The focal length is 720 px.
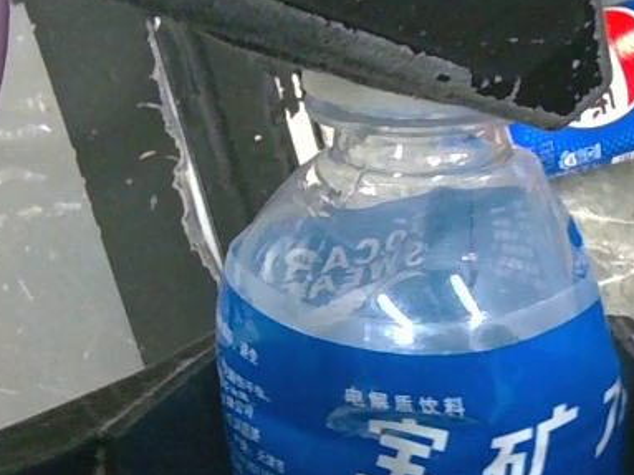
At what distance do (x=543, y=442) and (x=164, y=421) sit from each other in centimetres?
5.2

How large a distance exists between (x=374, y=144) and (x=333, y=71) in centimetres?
2.4

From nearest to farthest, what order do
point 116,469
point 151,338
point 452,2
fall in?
point 452,2, point 116,469, point 151,338

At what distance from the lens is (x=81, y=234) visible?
0.39 metres

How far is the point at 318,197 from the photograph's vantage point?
0.331 feet

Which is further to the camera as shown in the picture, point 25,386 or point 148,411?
point 25,386

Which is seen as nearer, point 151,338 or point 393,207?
point 393,207

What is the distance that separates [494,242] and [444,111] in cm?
1.8

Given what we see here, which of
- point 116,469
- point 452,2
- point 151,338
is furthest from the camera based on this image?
point 151,338

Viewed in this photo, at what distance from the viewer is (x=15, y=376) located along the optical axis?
405 millimetres

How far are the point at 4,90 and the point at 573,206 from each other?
282 millimetres

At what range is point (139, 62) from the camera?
36.5 cm

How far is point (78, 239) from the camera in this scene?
0.39 meters

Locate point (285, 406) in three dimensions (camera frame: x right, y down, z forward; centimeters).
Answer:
(-0.4, 2.2, 9.6)

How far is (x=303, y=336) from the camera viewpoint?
92mm

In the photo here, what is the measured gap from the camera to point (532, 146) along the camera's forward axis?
272mm

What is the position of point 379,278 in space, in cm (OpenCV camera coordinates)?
(0.8, 0.5, 9.1)

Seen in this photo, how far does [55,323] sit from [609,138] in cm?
28.7

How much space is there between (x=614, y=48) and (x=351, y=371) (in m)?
0.22

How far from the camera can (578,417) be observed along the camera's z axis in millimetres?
90

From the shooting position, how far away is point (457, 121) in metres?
0.09

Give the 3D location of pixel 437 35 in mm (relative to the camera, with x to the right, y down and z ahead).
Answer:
(12, -21, 72)

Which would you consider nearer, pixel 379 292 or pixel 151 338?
pixel 379 292
